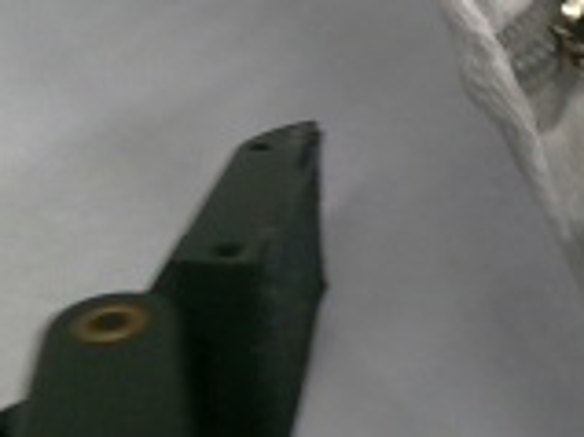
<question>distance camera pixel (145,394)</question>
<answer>6 cm.</answer>
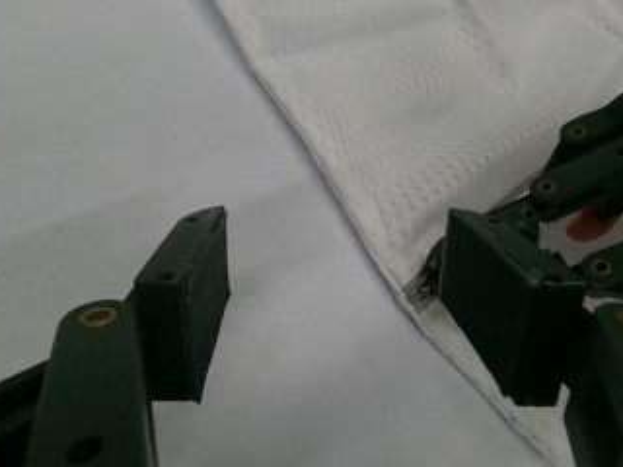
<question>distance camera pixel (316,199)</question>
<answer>16 cm.</answer>
